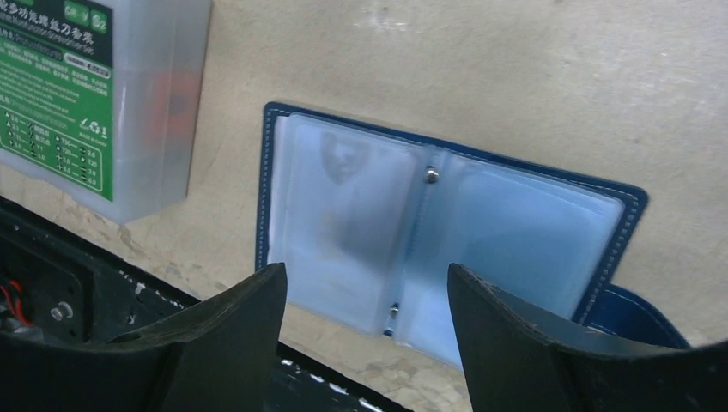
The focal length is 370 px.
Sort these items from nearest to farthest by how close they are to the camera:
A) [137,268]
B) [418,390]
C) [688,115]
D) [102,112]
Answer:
[688,115] < [102,112] < [418,390] < [137,268]

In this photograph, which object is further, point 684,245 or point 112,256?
point 112,256

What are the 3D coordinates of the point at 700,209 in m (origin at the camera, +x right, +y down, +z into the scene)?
(0.118, -0.001, 0.132)

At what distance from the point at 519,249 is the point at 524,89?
0.06 m

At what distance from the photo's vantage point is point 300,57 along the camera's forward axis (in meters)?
0.16

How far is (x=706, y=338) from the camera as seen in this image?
146 millimetres

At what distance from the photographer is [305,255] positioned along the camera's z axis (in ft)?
0.58

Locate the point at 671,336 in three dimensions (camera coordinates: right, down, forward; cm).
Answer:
(11.9, 5.0, 14.5)

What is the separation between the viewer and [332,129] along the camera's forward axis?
15.4 cm

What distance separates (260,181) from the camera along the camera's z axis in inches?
7.21

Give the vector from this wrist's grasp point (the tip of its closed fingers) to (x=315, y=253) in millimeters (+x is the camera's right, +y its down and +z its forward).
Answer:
(-24, -6, 27)

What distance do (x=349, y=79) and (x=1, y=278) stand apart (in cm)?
30.0

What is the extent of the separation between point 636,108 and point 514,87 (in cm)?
4.2

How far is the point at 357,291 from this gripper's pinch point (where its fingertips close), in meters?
0.03

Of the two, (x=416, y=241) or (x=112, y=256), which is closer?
(x=416, y=241)

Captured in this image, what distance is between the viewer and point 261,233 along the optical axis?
0.19 metres

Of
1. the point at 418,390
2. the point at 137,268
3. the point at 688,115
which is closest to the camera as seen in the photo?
the point at 688,115

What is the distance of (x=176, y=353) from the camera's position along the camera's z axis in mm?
64

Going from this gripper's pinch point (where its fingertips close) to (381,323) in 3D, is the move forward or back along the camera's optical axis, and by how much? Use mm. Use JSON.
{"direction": "forward", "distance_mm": 31}

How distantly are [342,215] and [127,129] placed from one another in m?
0.10

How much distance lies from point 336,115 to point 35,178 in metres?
0.15

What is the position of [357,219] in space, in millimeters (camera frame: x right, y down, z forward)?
(-6, 4, 165)

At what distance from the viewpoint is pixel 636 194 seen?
137mm

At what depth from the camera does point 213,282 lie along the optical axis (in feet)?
0.73

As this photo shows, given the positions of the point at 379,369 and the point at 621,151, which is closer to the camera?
the point at 621,151

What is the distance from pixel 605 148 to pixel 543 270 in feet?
0.17

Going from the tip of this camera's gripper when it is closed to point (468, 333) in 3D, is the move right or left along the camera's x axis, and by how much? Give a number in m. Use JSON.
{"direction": "right", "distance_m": 0.033}
